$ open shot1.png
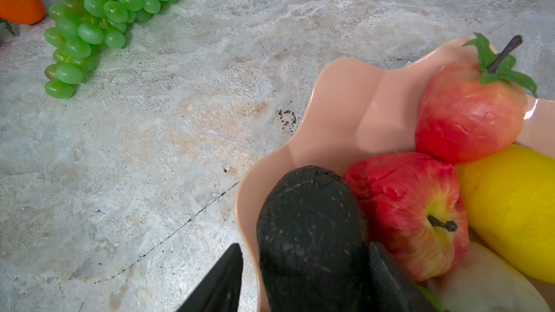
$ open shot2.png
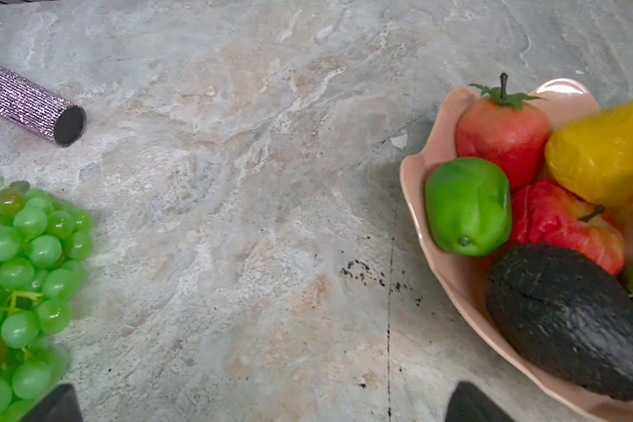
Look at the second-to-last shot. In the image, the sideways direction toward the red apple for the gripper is right.
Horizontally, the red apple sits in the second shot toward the right.
